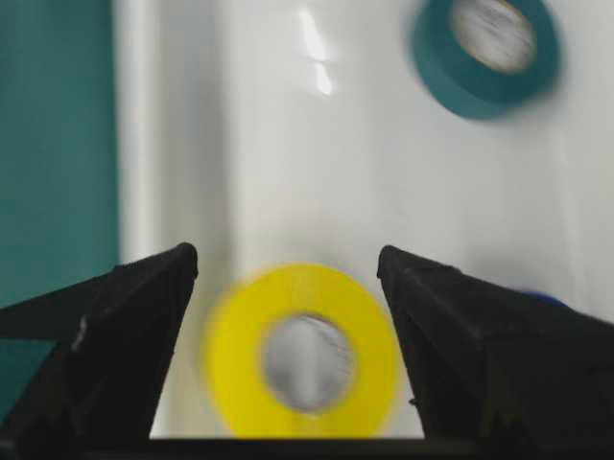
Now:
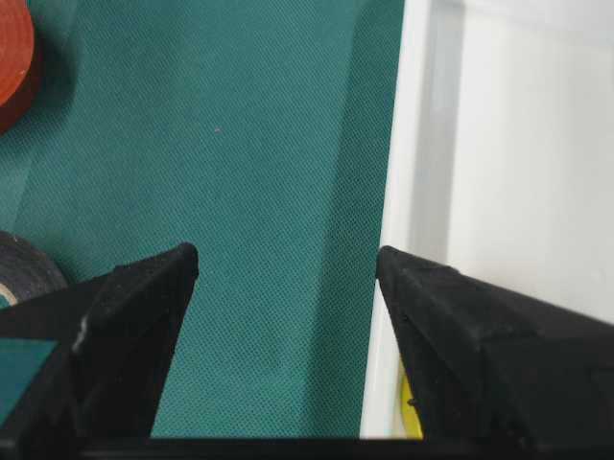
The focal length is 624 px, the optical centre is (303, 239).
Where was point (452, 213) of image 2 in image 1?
[241, 176]
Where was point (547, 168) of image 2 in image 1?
[338, 118]
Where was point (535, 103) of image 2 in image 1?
[322, 55]
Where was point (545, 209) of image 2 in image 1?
[340, 160]
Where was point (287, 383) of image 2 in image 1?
hidden
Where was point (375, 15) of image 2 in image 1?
out of view
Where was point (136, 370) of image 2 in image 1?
on the gripper
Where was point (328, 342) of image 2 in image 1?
hidden
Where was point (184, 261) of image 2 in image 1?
on the gripper
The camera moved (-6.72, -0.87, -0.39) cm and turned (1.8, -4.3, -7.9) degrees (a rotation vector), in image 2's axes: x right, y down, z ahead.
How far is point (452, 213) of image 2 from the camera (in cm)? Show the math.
Same point in image 1: (241, 176)
Lens distortion: small
Corrected for the turn = (241, 176) rotated by (-1.8, 4.3, 7.9) degrees = (296, 191)
Shift in x = 296 - 452 = -156 px
Pixels from centre = 296 - 303 = -7 px
Depth = (focal length * move right - pixels from centre * move ahead) / shift = (624 * (-6.72) - (-7) * (-0.39)) / (-156) = (-4193.28 - 2.73) / (-156) = -4196.01 / (-156) = 26.9 cm
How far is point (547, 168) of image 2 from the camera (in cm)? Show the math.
Same point in image 1: (338, 118)
Lens distortion: small
Corrected for the turn = (338, 118) rotated by (-1.8, 4.3, 7.9) degrees = (400, 146)
Shift in x = 400 - 547 = -147 px
Pixels from centre = 400 - 303 = 97 px
Depth = (focal length * move right - pixels from centre * move ahead) / shift = (624 * (-6.72) - 97 * (-0.39)) / (-147) = (-4193.28 - (-37.83)) / (-147) = -4155.45 / (-147) = 28.3 cm
